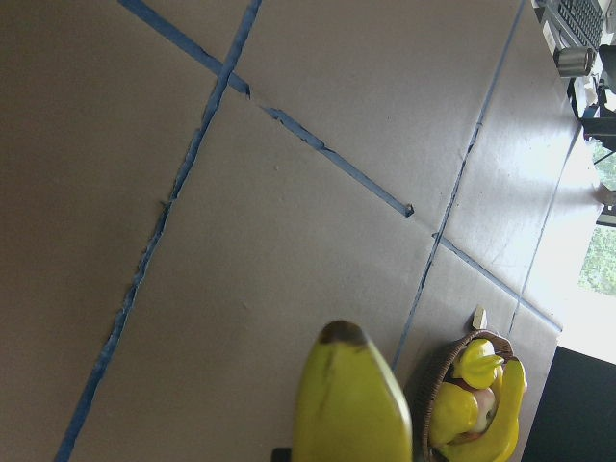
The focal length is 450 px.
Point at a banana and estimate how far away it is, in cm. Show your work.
Pixel: (351, 411)
Opposite edges: (298, 391), (400, 391)
Span in the image = 400 − 298 = 102 px
Actual span ≈ 5.8 cm
Depth = focal length × actual span / span in the image = 450 × 5.8 / 102 = 25.6 cm
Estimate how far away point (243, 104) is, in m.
0.36
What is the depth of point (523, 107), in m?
0.74
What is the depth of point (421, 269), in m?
0.60
